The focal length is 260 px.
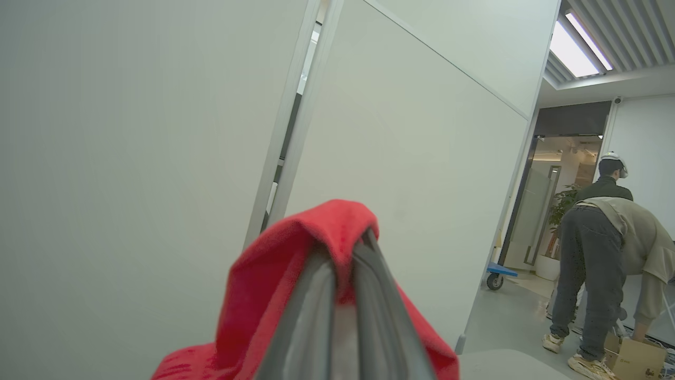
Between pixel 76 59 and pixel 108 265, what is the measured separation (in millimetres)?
407

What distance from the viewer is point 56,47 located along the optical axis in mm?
425

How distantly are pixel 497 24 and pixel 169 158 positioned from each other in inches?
46.46

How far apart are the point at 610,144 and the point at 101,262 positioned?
15.271 ft

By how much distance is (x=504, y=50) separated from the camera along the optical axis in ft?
3.229

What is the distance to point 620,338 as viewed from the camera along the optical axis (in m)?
1.498

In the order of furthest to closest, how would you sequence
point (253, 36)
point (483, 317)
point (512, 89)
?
point (483, 317) > point (512, 89) > point (253, 36)

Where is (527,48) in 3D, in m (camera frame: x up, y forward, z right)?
(0.594, 1.051, 0.801)

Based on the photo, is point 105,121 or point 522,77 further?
point 522,77

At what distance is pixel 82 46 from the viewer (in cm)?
44.2

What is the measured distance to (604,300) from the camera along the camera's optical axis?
1.429 m

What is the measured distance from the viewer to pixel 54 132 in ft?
1.481

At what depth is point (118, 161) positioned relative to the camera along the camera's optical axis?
1.664 ft

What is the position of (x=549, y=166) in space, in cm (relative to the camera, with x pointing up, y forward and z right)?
(33.9, 370.7, 311.7)

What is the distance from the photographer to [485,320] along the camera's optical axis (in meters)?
2.013

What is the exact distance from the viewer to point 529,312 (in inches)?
97.32

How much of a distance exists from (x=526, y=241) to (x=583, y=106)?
2.011 meters

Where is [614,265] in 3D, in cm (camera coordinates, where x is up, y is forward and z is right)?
(-44.0, 142.5, 161.6)

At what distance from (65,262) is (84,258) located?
33 millimetres

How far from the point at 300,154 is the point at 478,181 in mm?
751

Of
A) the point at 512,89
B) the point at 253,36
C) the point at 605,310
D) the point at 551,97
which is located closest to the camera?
the point at 253,36

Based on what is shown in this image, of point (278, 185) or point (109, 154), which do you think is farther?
point (278, 185)
